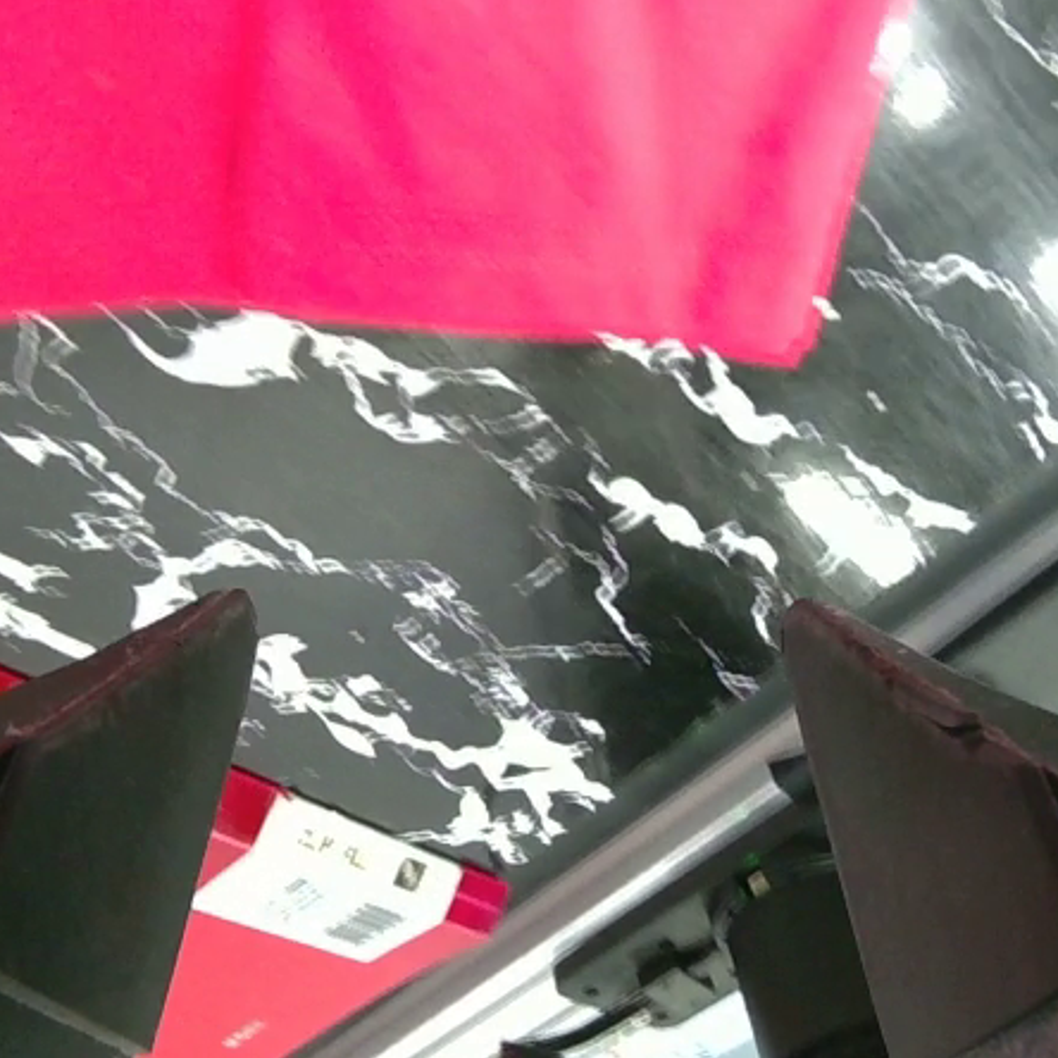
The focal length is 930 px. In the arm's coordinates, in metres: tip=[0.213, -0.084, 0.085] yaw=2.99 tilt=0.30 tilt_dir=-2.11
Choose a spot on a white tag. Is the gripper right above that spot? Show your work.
White tag: pixel (322, 882)
Going straight down, the gripper lands at: (483, 399)
Offset right in the picture ≈ -0.054 m
Offset up in the picture ≈ -0.164 m
Picture right, in the arm's axes = (cos(yaw), sin(yaw)) = (cos(2.99), sin(2.99)) = (-0.989, 0.151)
Picture up, in the arm's axes = (-sin(yaw), cos(yaw)) = (-0.151, -0.989)
Move = offset right * picture right + offset up * picture up = -0.054 * (-0.989, 0.151) + (-0.164) * (-0.151, -0.989) = (0.078, 0.154) m
Target = tip + move = (0.213, -0.084) + (0.078, 0.154) = (0.291, 0.070) m
Distance to move = sqrt(0.078^2 + 0.154^2) = 0.173 m
Lined up (within 0.02 m)? 0.173 >= 0.02, so no
